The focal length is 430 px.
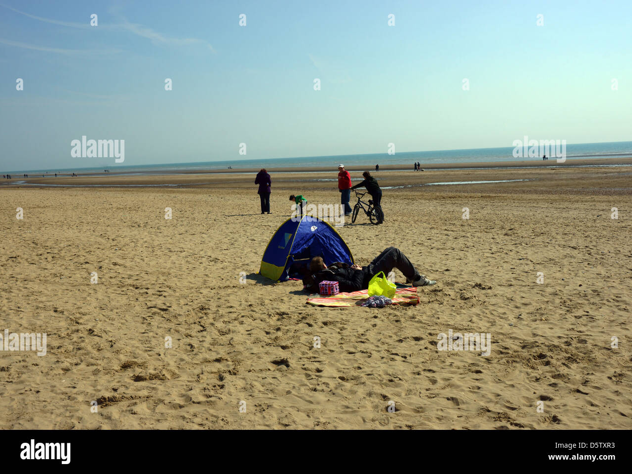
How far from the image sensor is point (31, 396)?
4.26 meters

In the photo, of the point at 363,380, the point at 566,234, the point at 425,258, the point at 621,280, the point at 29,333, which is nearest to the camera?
the point at 363,380

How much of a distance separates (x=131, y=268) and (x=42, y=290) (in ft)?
5.95

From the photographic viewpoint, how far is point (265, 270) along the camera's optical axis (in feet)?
28.6

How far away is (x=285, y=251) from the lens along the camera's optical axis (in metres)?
8.51

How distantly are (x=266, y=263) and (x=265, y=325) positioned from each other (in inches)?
106

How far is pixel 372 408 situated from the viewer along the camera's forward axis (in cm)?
406

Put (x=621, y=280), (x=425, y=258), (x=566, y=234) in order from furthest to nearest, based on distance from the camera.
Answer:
(x=566, y=234)
(x=425, y=258)
(x=621, y=280)

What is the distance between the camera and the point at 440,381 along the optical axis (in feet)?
14.8

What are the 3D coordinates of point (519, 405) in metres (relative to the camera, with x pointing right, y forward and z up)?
(1.91, 4.01, -1.58)

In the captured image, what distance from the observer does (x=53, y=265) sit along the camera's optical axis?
30.5ft

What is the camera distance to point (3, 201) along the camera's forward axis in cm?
2360

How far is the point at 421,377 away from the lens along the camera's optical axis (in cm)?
461

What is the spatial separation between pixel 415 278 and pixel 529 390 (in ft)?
11.5

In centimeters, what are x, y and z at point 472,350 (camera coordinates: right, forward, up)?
(189, 520, -138)

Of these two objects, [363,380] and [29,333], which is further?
[29,333]

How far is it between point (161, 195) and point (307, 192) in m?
9.93

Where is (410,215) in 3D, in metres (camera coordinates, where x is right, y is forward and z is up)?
(3.81, 17.25, 0.87)

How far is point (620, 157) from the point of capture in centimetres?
6456

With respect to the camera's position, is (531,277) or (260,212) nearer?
(531,277)

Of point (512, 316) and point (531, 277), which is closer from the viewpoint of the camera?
point (512, 316)
